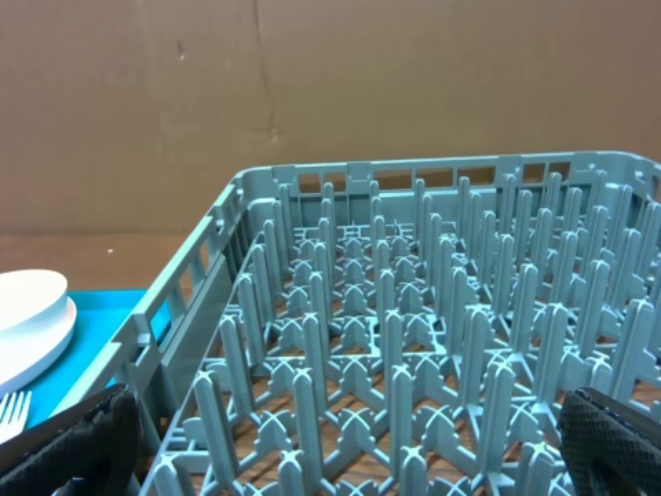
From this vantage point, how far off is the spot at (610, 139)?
54.9cm
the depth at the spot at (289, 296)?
42.0cm
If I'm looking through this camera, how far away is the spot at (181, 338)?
32.8cm
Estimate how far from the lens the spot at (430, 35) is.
51.7cm
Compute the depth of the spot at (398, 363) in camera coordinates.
34.3cm
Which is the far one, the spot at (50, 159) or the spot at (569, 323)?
the spot at (50, 159)
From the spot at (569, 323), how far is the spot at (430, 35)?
35.6cm
